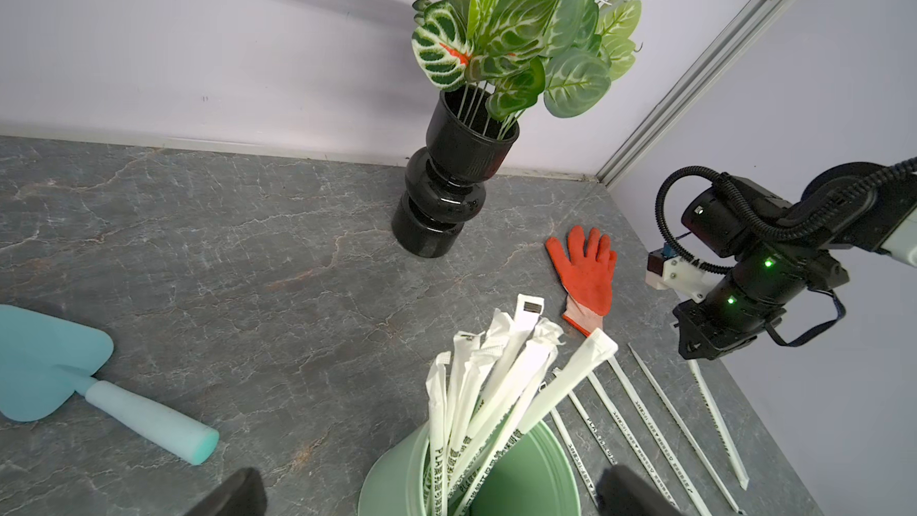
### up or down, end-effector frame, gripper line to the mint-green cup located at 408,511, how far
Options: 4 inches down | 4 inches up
4 inches down

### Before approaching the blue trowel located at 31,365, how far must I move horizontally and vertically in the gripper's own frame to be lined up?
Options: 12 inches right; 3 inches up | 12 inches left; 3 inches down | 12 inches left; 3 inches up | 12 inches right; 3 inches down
12 inches left; 3 inches down

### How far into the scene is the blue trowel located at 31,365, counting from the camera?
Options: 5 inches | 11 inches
11 inches

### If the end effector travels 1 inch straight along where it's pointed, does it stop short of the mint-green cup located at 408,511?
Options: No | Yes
Yes

